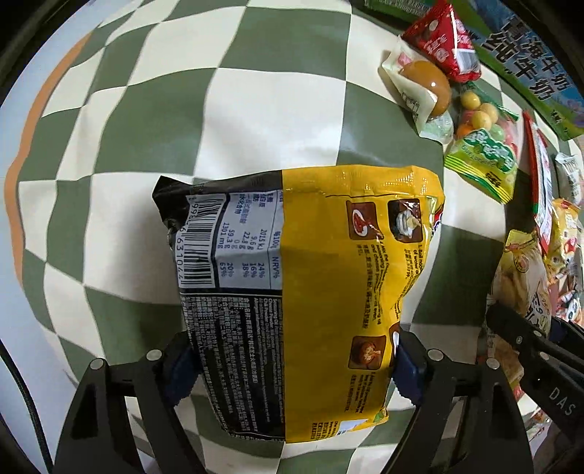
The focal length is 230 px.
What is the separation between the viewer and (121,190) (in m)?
0.103

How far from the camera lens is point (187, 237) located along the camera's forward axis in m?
0.074

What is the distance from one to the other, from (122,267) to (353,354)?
0.132m

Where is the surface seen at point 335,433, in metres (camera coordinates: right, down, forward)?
(0.020, 0.087, 0.076)

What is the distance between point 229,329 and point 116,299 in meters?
0.096

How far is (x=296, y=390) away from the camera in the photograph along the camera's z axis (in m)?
0.075

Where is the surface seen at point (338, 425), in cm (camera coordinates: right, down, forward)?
(2.0, 8.0, 7.5)

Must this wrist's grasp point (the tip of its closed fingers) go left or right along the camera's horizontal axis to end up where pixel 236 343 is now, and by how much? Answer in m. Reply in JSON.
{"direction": "left", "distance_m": 0.020}

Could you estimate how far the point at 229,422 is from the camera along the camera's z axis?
0.077 metres

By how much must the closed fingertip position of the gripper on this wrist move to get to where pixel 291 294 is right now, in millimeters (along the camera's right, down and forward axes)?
(0, -19, -58)

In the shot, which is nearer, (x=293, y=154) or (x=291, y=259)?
(x=291, y=259)

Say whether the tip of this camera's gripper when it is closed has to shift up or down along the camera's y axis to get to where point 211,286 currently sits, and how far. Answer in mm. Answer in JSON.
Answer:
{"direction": "up", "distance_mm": 21}

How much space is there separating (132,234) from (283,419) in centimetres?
12.3

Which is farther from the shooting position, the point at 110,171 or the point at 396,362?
the point at 110,171

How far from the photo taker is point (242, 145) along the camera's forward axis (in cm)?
10.5

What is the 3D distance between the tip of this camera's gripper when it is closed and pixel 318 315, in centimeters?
5.9

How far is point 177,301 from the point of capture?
11.2 centimetres

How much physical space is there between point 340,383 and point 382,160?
109 millimetres

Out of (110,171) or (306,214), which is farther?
(110,171)

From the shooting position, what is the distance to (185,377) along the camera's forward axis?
2.68 inches

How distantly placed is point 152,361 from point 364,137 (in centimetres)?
14.3

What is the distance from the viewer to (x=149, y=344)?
111 mm

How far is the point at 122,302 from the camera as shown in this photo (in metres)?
0.108

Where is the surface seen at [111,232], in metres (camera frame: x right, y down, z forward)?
(-0.110, -0.009, 0.104)

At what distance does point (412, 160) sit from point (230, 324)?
0.402ft
